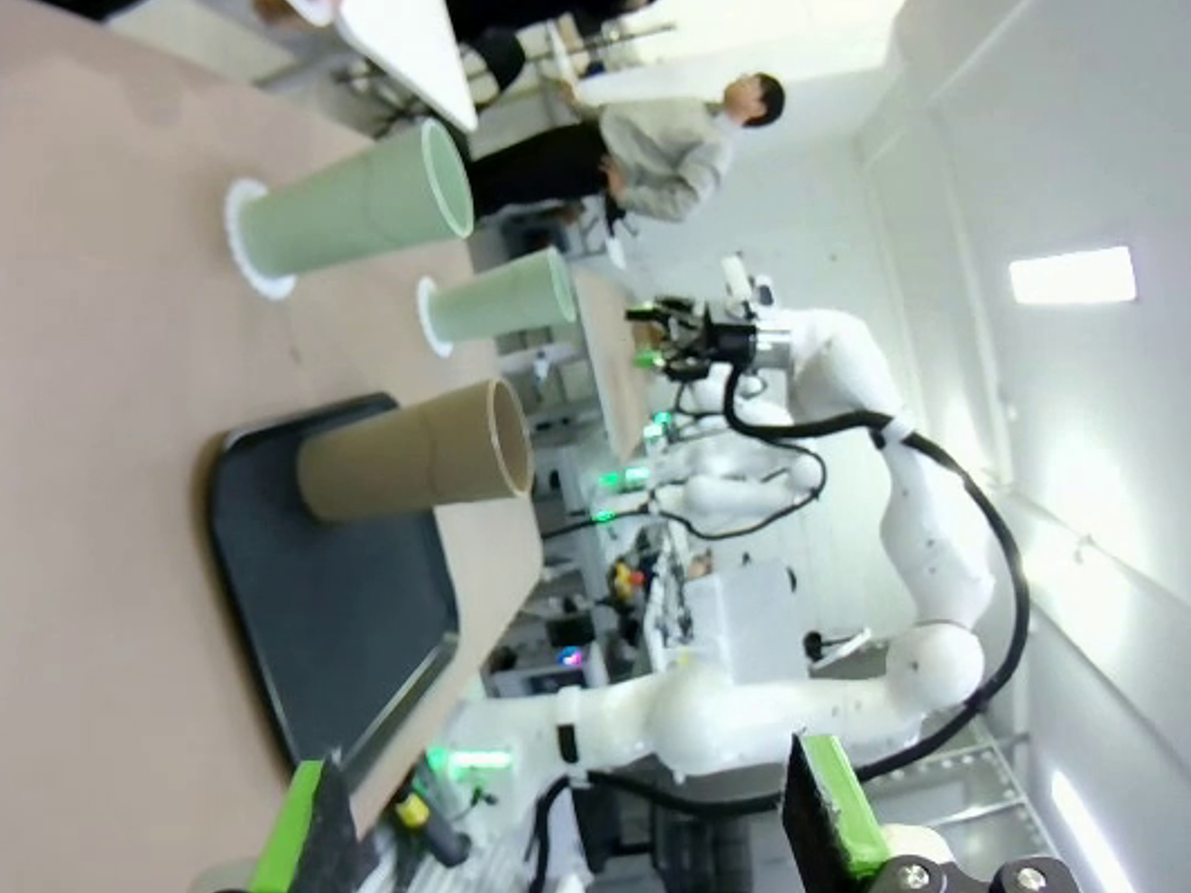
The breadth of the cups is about 0.07 meters.
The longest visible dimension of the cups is 0.17 meters.
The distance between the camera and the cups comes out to 0.56 meters.
